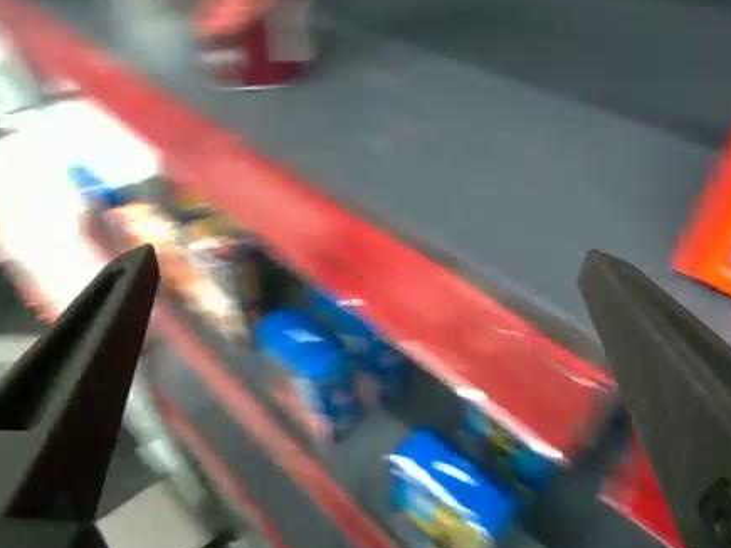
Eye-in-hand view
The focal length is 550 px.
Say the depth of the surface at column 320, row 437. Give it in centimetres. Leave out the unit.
58.1
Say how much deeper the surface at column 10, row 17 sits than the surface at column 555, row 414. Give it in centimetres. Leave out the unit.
27.9
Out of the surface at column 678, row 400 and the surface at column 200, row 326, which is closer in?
surface at column 678, row 400
